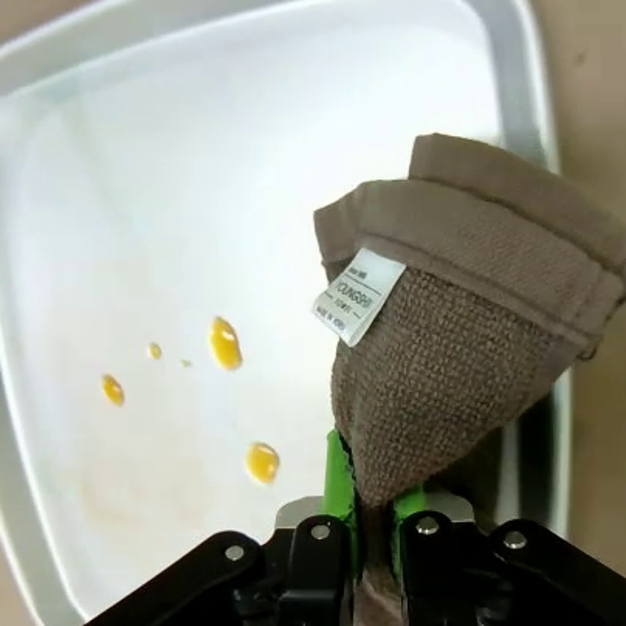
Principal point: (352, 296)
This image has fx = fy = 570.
Operator: Give the position of the white label in the camera frame (x forward, y left, z up), in cm.
Robot: (12.0, 0.0, -0.1)
